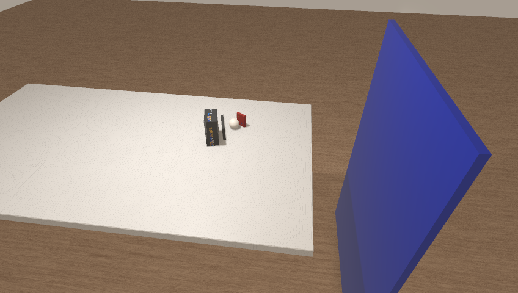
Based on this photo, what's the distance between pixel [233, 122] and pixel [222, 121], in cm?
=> 7.1
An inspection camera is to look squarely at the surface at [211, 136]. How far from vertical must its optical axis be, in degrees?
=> 90
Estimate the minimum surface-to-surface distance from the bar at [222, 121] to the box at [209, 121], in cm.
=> 1.3
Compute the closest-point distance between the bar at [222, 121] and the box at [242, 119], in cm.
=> 5.2
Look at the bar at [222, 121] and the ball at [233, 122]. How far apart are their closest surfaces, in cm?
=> 2.0
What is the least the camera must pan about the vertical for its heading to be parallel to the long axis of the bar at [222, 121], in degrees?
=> 9
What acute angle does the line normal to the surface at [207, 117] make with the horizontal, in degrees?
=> 90
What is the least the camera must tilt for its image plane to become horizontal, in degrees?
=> 50
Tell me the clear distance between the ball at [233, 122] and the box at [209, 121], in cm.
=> 4.5
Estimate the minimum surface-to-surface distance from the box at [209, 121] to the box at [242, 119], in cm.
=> 8.8
